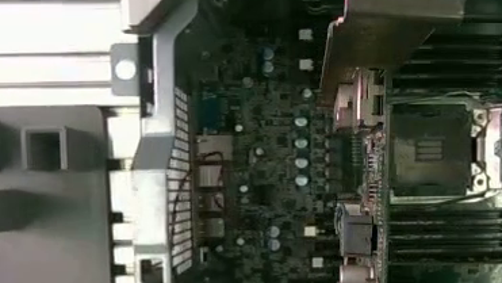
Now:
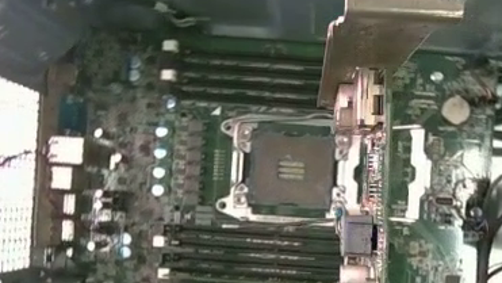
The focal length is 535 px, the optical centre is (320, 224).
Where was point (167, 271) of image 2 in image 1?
[321, 259]
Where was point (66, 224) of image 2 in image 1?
[216, 221]
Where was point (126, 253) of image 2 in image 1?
[275, 246]
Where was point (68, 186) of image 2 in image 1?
[215, 183]
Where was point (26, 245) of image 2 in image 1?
[189, 246]
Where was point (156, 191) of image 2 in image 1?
[299, 182]
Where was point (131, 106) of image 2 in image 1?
[264, 99]
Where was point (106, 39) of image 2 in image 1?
[234, 34]
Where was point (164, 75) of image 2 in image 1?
[301, 65]
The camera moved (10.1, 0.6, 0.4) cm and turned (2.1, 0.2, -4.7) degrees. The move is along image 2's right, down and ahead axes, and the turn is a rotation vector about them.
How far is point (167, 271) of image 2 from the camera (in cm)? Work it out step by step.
Match in image 1: (321, 259)
Lens distortion: small
With the camera's turn undone = (321, 259) rotated by (-2.1, -0.2, 4.7) degrees = (315, 279)
Shift in x = 315 - 167 = 148 px
Pixels from centre = 315 - 320 = -5 px
Depth = (focal length * move right - pixels from centre * move ahead) / shift = (535 * 10.1 - (-5) * 0.4) / 148 = (5403.5 - (-2)) / 148 = 5405.5 / 148 = 36.5 cm
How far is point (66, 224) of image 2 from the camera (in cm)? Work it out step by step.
Match in image 1: (216, 221)
Lens distortion: small
With the camera's turn undone = (216, 221) rotated by (-2.1, -0.2, 4.7) degrees = (214, 232)
Shift in x = 214 - 66 = 148 px
Pixels from centre = 214 - 320 = -106 px
Depth = (focal length * move right - pixels from centre * move ahead) / shift = (535 * 10.1 - (-106) * 0.4) / 148 = (5403.5 - (-42.4)) / 148 = 5445.9 / 148 = 36.8 cm
